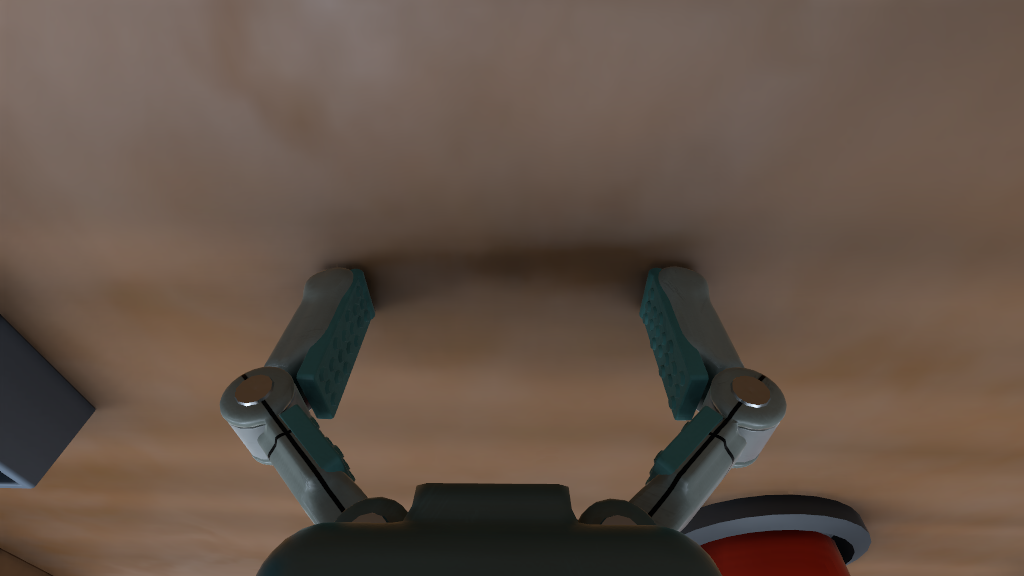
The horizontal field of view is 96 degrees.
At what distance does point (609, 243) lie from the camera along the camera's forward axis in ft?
0.361

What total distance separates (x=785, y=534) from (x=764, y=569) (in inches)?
0.71

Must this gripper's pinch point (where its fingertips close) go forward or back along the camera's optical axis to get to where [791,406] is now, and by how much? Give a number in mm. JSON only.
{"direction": "forward", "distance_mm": 33}

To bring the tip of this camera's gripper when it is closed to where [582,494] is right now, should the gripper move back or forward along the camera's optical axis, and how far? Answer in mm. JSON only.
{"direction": "forward", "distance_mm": 77}

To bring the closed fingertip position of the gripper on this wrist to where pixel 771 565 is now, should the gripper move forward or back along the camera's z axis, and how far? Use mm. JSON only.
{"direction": "forward", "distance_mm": 69}

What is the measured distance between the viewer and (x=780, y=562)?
0.619 feet

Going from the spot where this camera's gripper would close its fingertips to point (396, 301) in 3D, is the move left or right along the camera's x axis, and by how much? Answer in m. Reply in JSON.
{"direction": "left", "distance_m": 0.029}

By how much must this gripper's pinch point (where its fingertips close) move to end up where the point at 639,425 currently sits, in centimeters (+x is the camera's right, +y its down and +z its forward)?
(4.6, 4.7, 4.1)

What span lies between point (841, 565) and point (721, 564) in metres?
0.048

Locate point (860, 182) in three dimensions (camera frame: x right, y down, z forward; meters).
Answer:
(0.074, -0.022, 0.098)

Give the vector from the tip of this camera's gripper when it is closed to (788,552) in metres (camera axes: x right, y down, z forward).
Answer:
(0.115, 0.108, 0.071)

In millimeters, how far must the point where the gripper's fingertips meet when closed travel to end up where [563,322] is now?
20

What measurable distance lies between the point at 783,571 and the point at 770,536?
0.043 feet

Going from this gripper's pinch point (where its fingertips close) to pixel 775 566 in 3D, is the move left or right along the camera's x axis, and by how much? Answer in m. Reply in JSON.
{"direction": "right", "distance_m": 0.108}

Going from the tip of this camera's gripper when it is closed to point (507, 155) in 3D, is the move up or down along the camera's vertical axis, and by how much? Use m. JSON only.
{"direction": "up", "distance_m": 0.027}

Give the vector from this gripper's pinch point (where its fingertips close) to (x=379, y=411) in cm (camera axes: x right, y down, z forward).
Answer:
(-4.3, 4.2, 3.8)

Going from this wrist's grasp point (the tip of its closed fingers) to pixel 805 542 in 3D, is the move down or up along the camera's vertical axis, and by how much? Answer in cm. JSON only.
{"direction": "down", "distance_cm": 10.6}

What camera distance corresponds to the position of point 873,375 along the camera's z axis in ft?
0.464

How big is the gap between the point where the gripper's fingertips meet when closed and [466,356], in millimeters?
30

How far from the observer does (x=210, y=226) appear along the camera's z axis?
0.355ft
